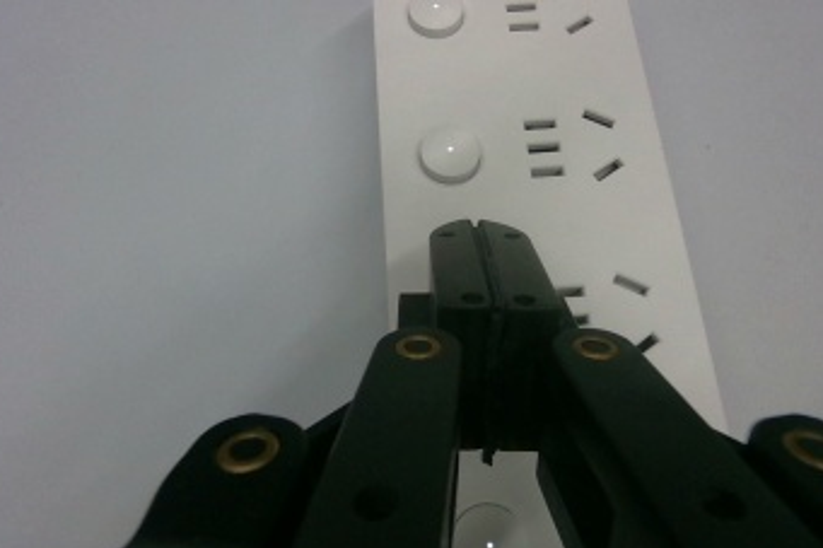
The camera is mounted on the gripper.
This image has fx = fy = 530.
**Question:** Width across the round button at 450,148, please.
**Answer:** 1.4 cm

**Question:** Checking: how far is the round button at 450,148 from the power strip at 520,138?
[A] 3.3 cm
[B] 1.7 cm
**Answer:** B

